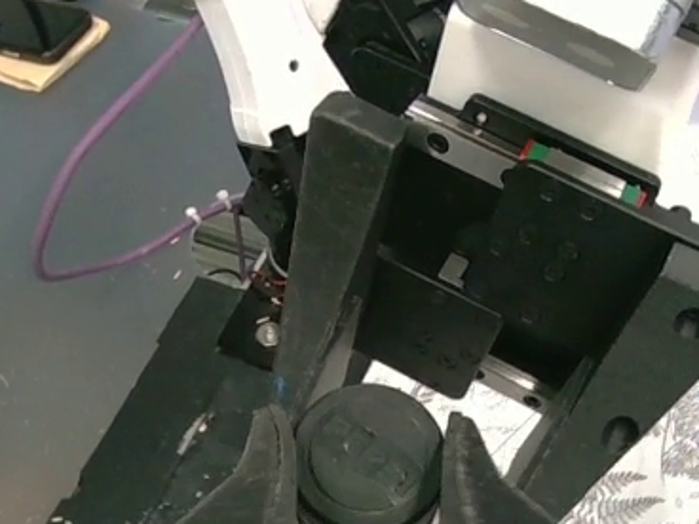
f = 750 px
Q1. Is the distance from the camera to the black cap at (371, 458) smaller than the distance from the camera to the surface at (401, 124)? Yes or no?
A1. yes

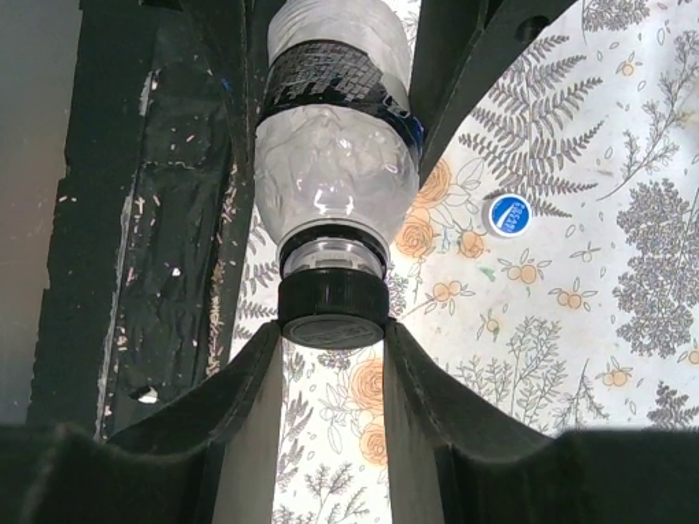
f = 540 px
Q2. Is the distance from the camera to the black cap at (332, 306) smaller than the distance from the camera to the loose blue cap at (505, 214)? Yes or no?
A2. yes

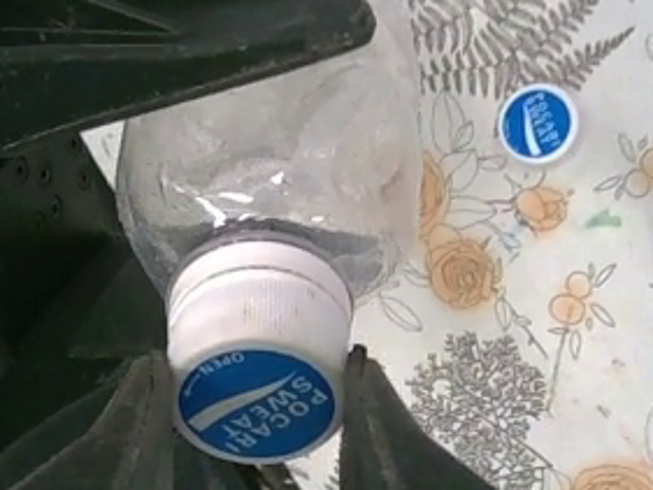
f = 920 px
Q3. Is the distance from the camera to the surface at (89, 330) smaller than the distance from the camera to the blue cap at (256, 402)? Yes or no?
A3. no

